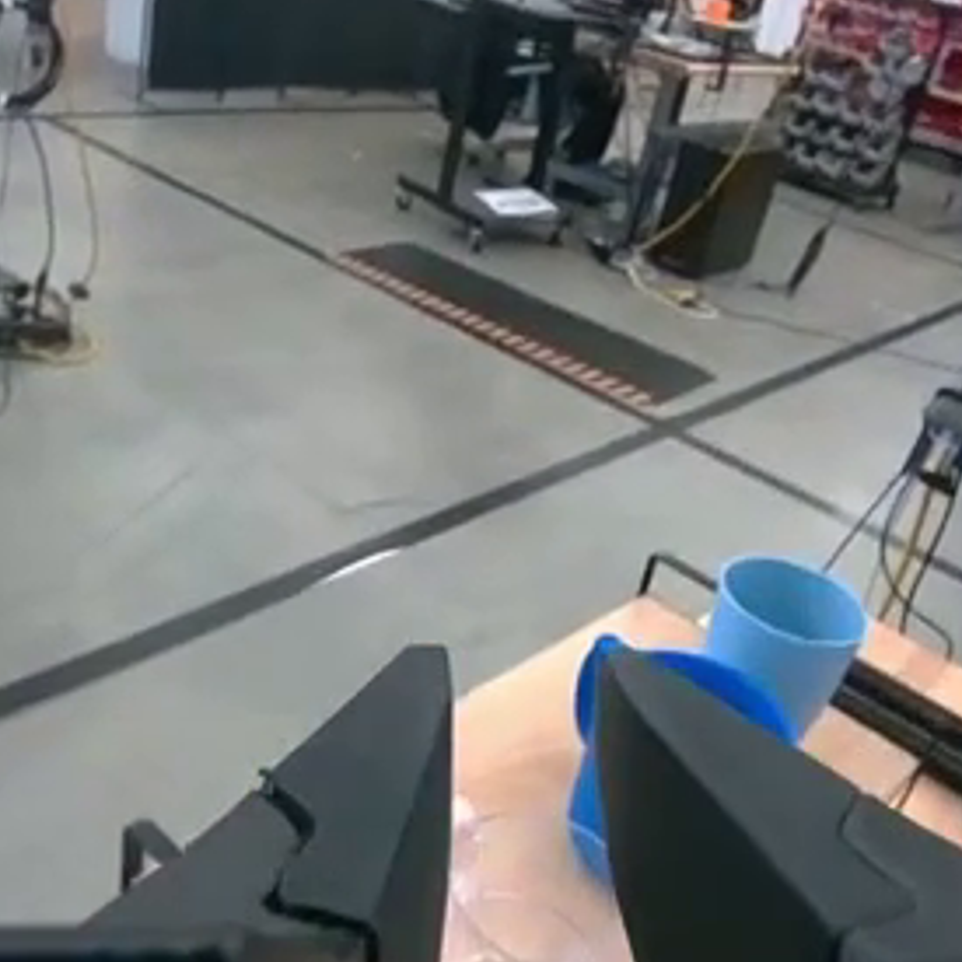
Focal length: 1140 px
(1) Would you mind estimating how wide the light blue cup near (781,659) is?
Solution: 83 millimeters, roughly.
